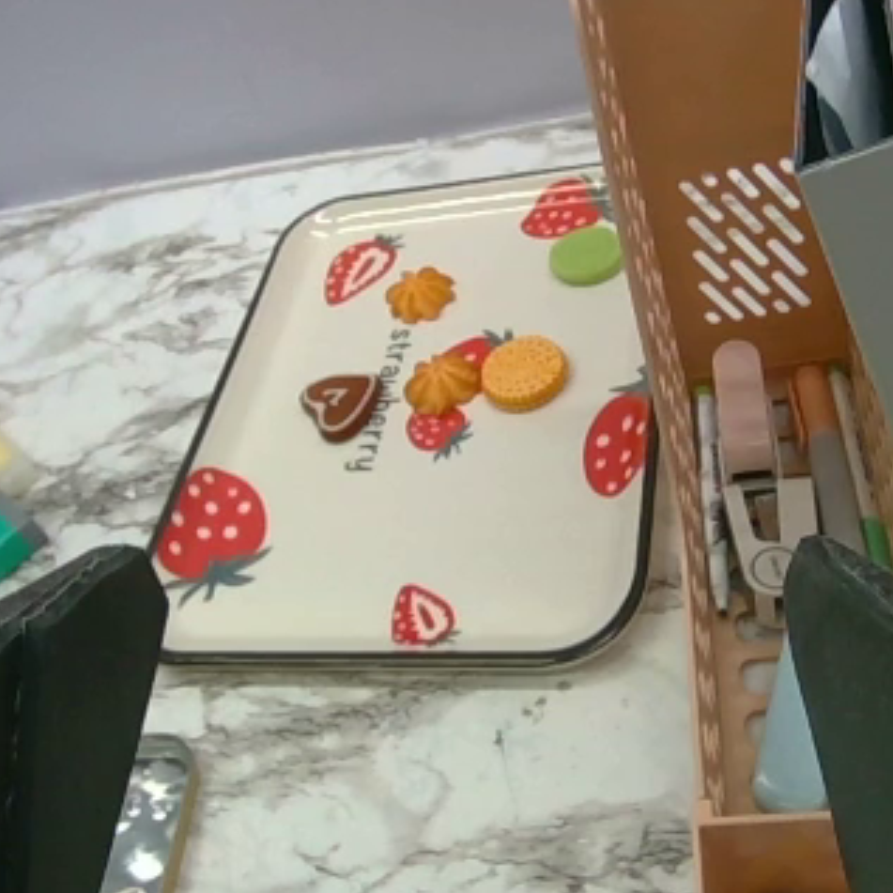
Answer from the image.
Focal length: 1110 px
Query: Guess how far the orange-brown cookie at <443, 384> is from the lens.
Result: 24.1 inches
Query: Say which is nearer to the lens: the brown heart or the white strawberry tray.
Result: the white strawberry tray
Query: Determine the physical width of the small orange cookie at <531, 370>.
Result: 1.8 inches
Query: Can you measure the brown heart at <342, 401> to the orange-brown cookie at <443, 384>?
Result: 2.4 inches
